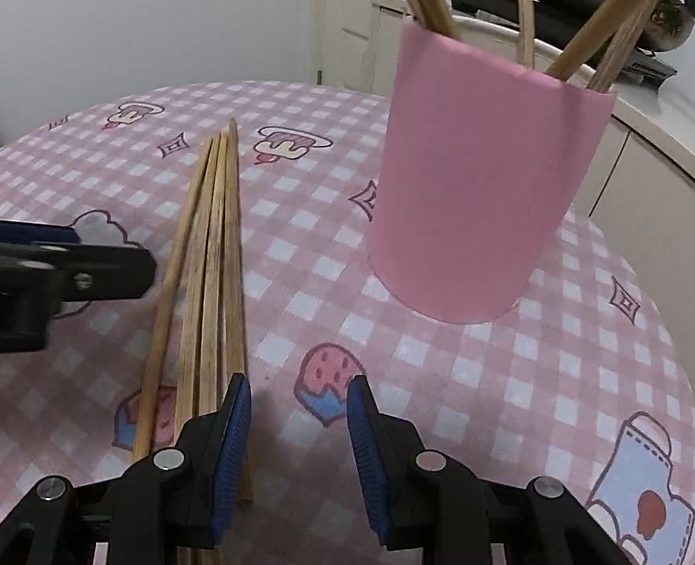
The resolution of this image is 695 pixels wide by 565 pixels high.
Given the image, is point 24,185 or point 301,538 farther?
point 24,185

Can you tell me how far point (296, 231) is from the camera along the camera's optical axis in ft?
0.637

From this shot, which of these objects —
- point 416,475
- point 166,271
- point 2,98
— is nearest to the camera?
point 416,475

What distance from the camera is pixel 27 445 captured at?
10.3 centimetres

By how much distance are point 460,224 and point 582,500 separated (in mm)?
115

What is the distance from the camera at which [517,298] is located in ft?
0.565

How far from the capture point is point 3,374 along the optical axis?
11.9 centimetres

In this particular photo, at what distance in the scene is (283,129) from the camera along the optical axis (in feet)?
0.872

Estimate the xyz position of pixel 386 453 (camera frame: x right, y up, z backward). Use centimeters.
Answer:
(0.9, -3.8, -8.2)

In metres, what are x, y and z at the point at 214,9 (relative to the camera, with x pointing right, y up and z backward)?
(-0.464, 1.035, -1.180)

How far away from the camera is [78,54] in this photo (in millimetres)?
997

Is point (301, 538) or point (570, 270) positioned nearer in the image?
point (301, 538)

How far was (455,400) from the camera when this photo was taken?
142mm

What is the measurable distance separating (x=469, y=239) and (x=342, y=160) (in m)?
0.131

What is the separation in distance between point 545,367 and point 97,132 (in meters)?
0.340

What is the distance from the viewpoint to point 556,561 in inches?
1.89

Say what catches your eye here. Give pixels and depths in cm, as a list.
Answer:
- pink checked tablecloth [522,395]: 14.5 cm
- pink cylindrical holder [478,177]: 11.7 cm

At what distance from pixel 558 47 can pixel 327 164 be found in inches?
13.24
